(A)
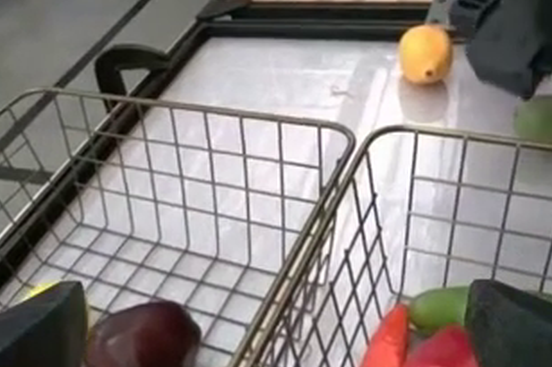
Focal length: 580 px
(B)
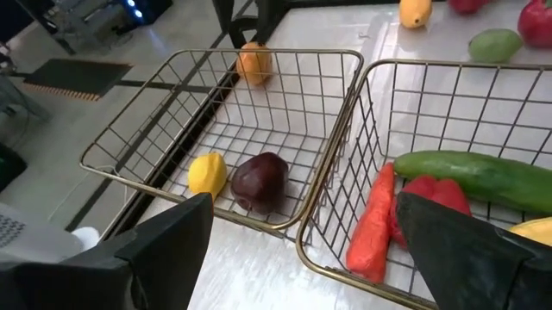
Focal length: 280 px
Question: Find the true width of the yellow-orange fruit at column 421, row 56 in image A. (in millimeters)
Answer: 52

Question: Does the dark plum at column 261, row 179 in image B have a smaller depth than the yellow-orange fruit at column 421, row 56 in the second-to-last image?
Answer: yes

